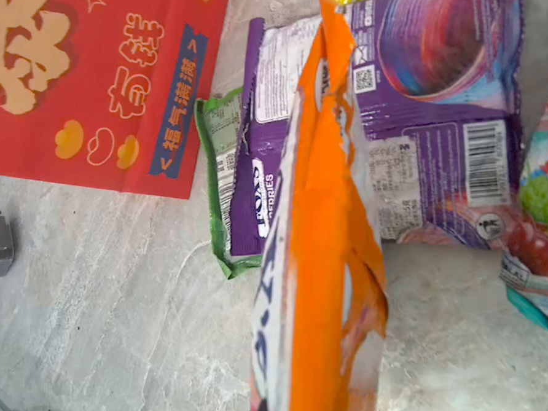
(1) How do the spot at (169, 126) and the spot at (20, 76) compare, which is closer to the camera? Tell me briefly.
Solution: Looks like the spot at (20, 76).
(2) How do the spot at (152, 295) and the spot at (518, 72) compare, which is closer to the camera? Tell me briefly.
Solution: Looks like the spot at (518, 72).
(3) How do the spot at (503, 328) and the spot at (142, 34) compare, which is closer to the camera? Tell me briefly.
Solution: Looks like the spot at (503, 328).
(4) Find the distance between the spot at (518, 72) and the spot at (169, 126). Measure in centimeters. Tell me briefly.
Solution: Approximately 21.4cm.
